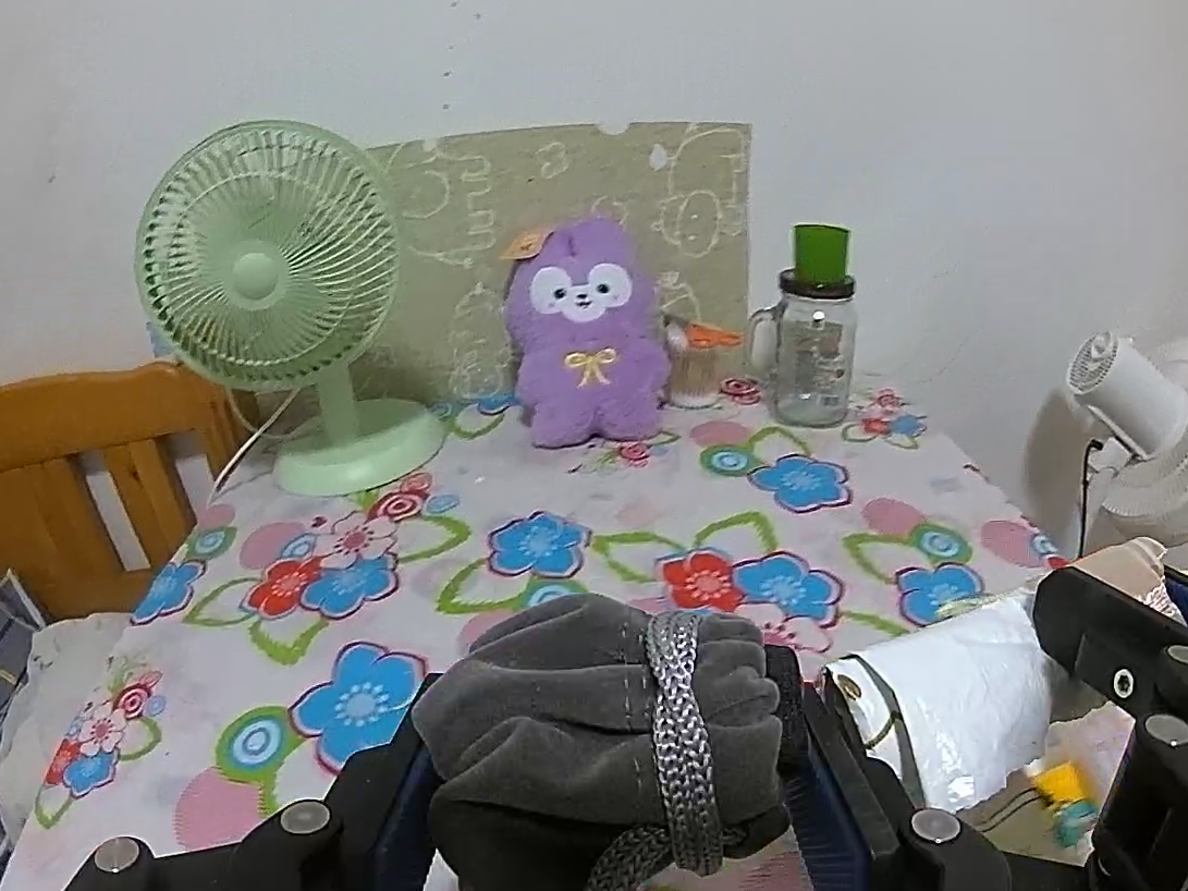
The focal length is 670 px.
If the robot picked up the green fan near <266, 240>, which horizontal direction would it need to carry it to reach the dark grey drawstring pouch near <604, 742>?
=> right
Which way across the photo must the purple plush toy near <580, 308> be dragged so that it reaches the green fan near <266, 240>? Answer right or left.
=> left
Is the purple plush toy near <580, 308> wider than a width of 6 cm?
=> yes
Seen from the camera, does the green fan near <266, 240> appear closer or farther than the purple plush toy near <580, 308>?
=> closer
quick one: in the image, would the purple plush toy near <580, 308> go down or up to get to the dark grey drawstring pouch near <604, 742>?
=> down
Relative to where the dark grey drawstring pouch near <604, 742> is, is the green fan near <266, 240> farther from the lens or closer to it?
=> farther
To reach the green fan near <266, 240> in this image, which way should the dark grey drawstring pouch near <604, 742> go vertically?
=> up
